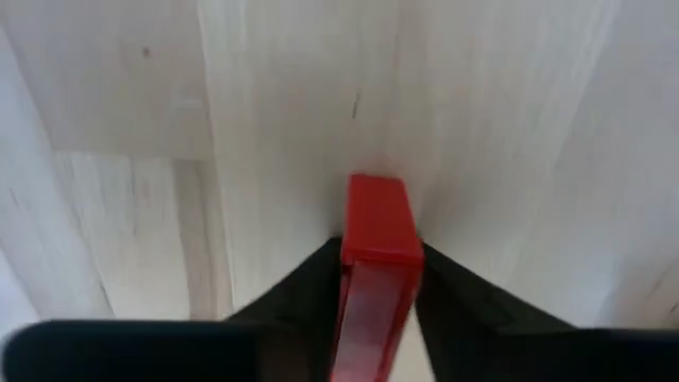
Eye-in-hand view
Find the distance between the red block near (373, 264) and the camera. In cm, please.
Answer:
about 7.0 cm
The point at (474, 94) closer than 4 cm to the lens? (yes/no)
Answer:
no
Along the viewing direction, how far away is the point at (80, 230), in cm?
Answer:
about 10.5 cm
distance from camera to the point at (455, 281), in cm?
Answer:
about 7.5 cm
Which is closer to where the photo was taken from, the point at (175, 49) or the point at (487, 248)?
Answer:
the point at (175, 49)
Roughly how far is the point at (80, 230) from the red block near (373, 264) in the actual scene, in cm?
Answer:
about 9.5 cm
Could you estimate how far the point at (446, 20) is from the camera, in cm?
Answer:
about 7.3 cm
What's the camera's distance to the point at (469, 41), in cm?
Answer:
about 7.5 cm
